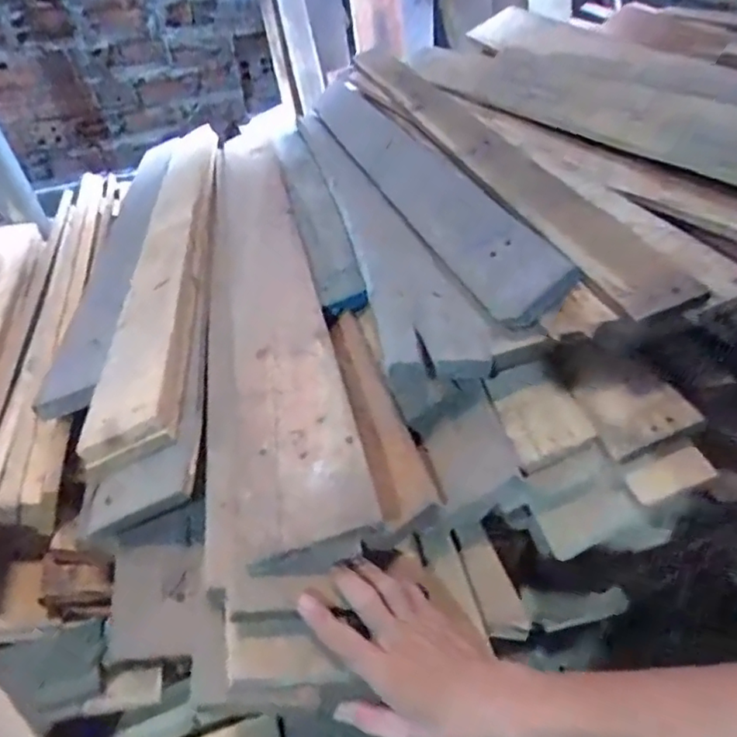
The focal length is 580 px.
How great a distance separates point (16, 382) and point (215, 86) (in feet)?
4.372

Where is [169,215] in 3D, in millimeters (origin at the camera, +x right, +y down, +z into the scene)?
(-345, -265, 1010)

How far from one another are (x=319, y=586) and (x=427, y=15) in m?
1.839

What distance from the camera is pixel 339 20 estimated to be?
1.744m

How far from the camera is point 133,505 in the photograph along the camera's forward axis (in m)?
0.570

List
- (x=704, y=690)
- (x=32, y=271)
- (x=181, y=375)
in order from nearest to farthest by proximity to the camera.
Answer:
(x=704, y=690) < (x=181, y=375) < (x=32, y=271)

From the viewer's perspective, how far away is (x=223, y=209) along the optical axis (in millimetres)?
1152

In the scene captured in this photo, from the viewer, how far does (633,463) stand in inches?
22.24

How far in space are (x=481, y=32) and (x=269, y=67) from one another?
2.265ft

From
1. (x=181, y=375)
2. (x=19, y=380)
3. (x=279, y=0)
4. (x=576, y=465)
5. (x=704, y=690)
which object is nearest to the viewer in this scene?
(x=704, y=690)

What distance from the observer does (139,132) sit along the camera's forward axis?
1.880 metres

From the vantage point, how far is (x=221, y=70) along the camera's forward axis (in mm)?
1839

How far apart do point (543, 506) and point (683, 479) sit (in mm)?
136

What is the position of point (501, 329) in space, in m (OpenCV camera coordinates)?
(0.145, -0.043, 0.636)

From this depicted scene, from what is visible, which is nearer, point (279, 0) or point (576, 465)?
point (576, 465)

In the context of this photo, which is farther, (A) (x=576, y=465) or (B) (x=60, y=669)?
(B) (x=60, y=669)

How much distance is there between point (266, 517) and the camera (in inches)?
19.23

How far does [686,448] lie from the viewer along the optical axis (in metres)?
0.562

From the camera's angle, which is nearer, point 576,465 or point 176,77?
point 576,465

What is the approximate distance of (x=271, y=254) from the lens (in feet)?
2.868

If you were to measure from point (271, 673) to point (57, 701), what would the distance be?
405 millimetres

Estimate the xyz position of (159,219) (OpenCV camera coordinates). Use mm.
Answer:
(-366, -260, 1021)

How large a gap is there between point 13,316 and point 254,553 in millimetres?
936
